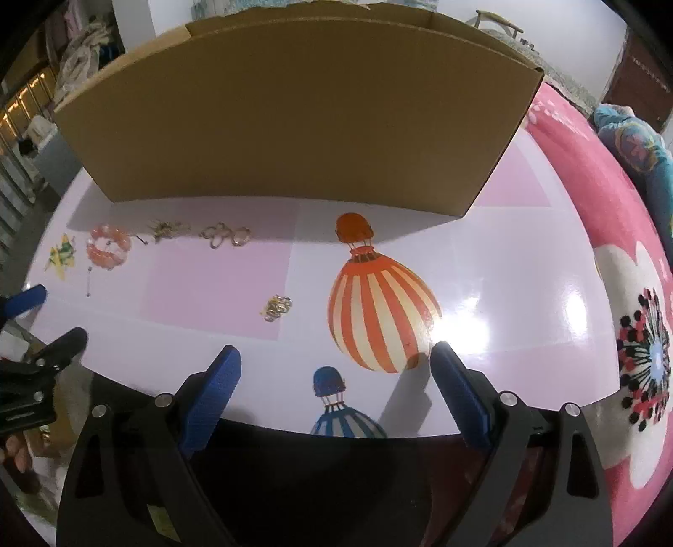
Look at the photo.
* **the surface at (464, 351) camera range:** 12.1 centimetres.
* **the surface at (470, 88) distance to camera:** 7.4 centimetres.
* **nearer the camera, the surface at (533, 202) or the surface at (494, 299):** The surface at (494, 299).
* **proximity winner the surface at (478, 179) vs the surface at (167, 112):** The surface at (167, 112).
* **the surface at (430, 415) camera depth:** 10.9 centimetres.
